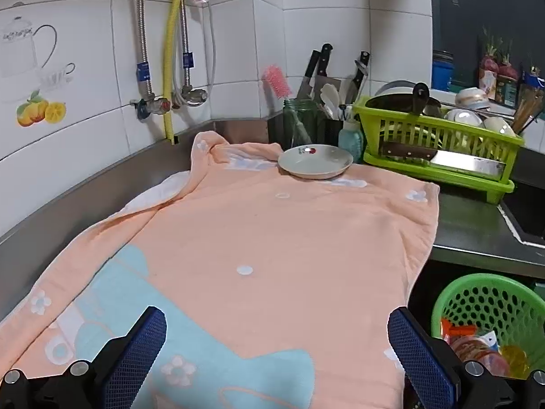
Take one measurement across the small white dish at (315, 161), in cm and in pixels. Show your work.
Real span ≈ 18.6 cm
Opposite edges: (277, 161), (353, 161)
Span in the image = 353 − 277 = 76 px
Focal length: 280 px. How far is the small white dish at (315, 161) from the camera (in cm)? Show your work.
Depth = focal length × real span ÷ span in the image = 280 × 18.6 ÷ 76 = 68.5 cm
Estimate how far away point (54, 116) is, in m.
0.32
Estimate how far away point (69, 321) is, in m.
0.29
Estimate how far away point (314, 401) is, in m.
0.22
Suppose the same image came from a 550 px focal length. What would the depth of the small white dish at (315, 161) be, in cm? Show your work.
Depth = focal length × real span ÷ span in the image = 550 × 18.6 ÷ 76 = 134.6 cm
